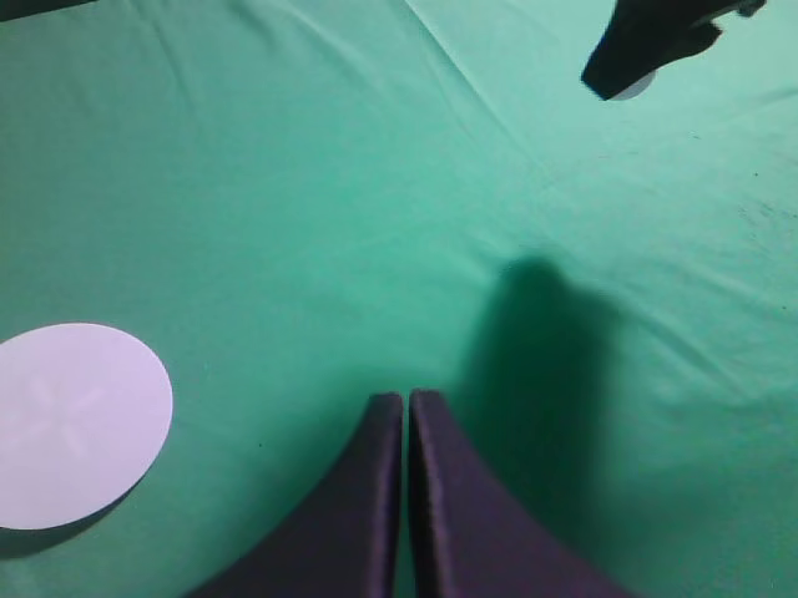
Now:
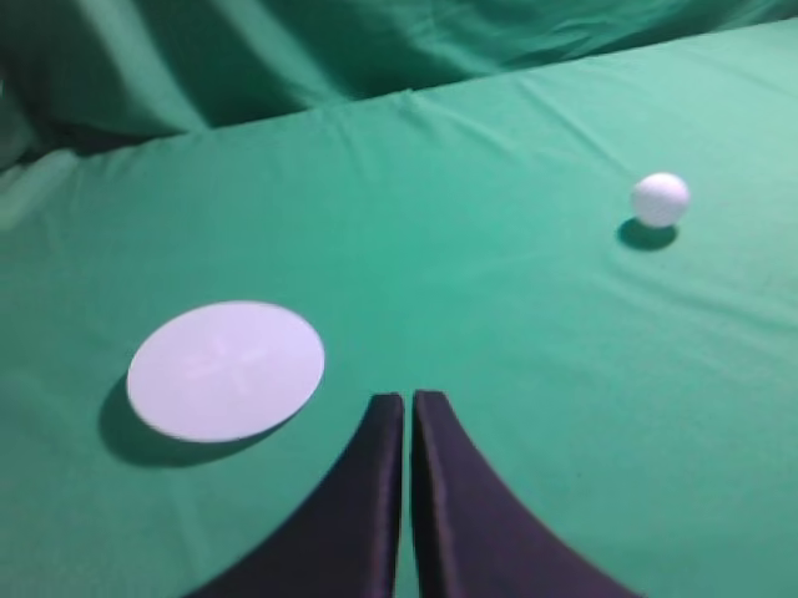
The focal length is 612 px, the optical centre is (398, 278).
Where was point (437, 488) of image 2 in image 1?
on the gripper
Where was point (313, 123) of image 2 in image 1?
[121, 18]
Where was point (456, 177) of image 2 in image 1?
[307, 115]
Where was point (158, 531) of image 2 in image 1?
out of view
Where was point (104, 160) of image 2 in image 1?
out of view
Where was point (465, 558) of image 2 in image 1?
on the gripper
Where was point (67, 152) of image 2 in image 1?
out of view
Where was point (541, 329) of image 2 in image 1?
[407, 335]
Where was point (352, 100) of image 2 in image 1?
out of view
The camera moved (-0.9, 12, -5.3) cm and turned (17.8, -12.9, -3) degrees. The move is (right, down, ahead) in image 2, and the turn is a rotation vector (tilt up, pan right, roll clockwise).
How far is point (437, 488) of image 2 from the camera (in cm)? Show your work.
Match in image 1: it moves with the camera, so can't triangulate
Estimated depth ≈ 8.3 cm
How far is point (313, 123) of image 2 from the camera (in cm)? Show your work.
Match in image 1: (121, 18)
Lens distortion: small
With the camera's turn undone = (121, 18) rotated by (-17.8, 12.9, 3) degrees = (296, 224)
Disparity in y = 224 - 123 = 101 px
Pixels from centre = 224 - 278 = -54 px
Depth = (focal length × move down - pixels from centre × move ahead) / disparity = (612 × 12 - (-54) × (-5.3)) / 101 = (7344 - 286.2) / 101 = 7057.8 / 101 = 69.9 cm
